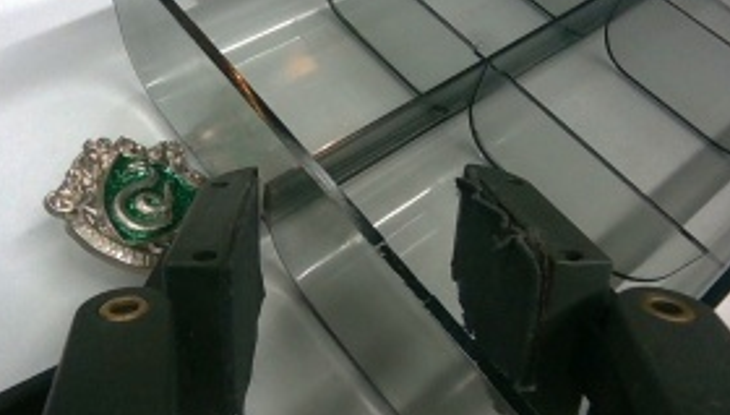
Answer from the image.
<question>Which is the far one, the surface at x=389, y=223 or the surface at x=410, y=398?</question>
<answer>surface at x=389, y=223</answer>
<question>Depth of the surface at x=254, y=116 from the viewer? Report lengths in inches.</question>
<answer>3.3</answer>
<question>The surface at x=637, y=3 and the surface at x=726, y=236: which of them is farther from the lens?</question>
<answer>surface at x=637, y=3</answer>
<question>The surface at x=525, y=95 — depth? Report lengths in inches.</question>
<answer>6.4</answer>
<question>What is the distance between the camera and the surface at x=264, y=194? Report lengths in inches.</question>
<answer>3.9</answer>
